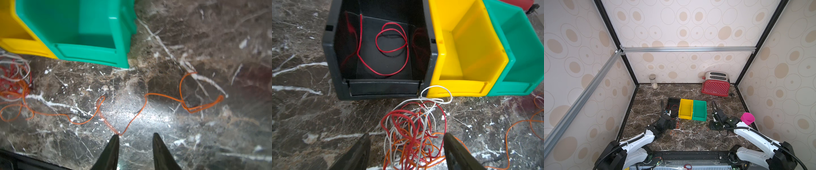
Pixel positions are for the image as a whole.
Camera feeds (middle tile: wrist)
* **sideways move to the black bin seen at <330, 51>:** left 7 centimeters
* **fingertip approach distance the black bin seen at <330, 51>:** 3 centimeters
